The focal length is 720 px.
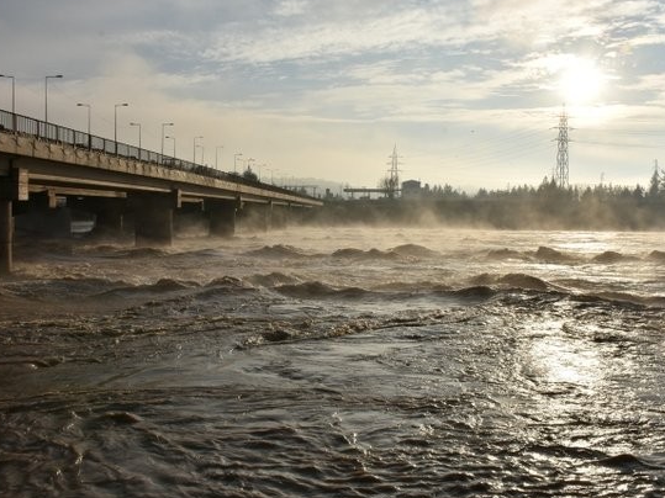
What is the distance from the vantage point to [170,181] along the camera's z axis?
2502 inches

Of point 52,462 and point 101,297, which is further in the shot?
point 101,297

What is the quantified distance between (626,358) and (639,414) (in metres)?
4.91

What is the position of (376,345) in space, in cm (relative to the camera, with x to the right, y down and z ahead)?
(101, 219, 1623)

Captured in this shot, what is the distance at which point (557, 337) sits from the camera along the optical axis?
17747 mm

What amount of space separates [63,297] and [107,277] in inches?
301

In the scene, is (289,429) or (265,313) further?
(265,313)

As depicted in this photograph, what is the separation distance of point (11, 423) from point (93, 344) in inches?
243

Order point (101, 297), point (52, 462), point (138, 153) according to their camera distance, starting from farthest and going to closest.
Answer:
point (138, 153) → point (101, 297) → point (52, 462)

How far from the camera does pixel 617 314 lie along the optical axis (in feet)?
72.0

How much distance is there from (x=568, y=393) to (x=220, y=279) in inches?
819

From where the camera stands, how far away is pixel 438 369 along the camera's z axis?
1353cm

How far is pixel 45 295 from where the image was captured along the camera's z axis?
26897 mm

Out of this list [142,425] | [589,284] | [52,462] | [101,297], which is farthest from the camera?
[589,284]

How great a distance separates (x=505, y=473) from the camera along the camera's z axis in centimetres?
794

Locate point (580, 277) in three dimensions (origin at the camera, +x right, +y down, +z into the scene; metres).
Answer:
(12.17, 1.43, 34.83)

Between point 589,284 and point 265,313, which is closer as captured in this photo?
point 265,313

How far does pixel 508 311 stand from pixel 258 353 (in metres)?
10.1

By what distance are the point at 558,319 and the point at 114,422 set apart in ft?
47.7

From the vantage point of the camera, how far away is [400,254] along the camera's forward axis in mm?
51383

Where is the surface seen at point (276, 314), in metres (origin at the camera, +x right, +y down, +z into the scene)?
(-1.65, 1.96, 21.39)

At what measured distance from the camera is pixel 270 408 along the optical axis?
10.7 meters

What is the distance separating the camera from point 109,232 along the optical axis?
7614 centimetres
